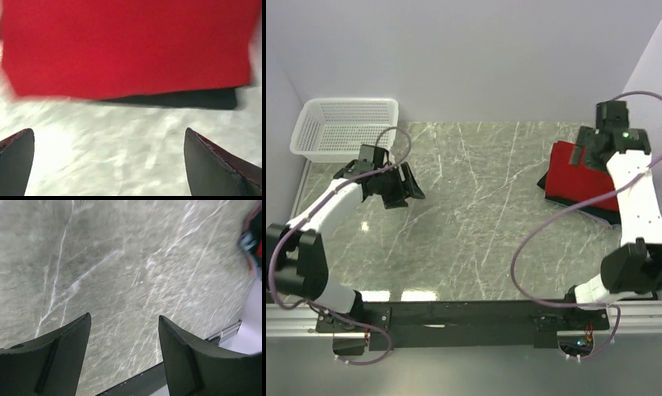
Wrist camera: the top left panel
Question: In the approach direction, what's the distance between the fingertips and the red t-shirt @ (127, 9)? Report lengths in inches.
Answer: 6.2 inches

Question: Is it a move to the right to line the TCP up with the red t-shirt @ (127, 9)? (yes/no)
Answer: yes

